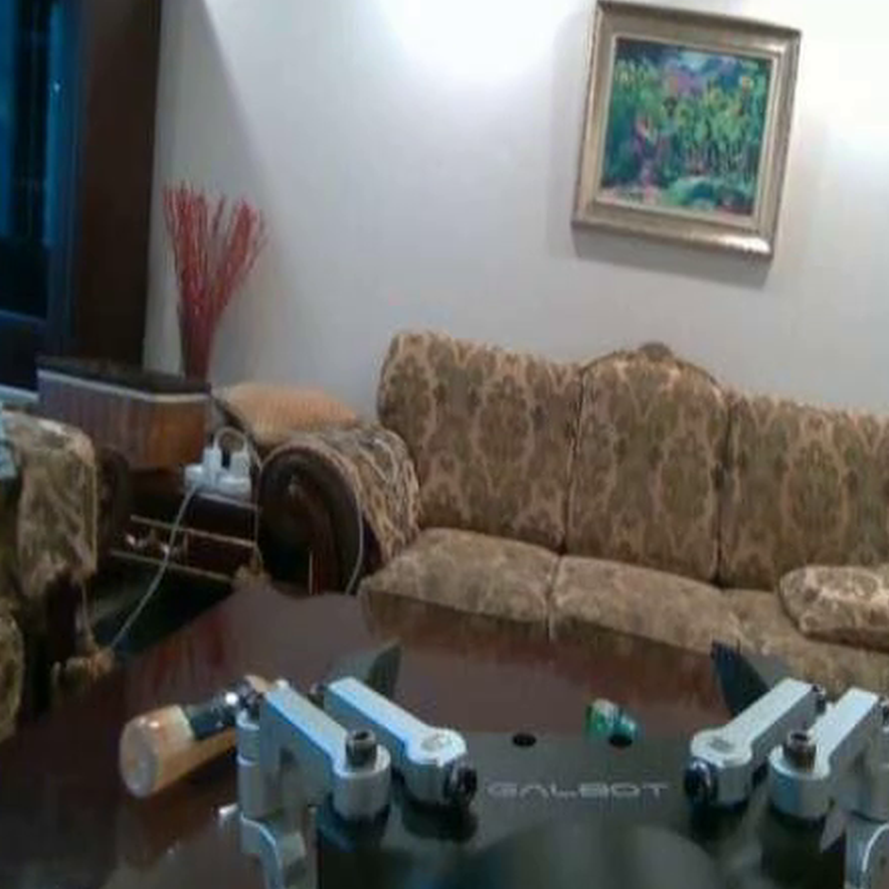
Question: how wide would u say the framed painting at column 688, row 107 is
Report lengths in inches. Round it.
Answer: about 31in

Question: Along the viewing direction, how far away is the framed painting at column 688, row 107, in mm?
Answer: about 2561mm

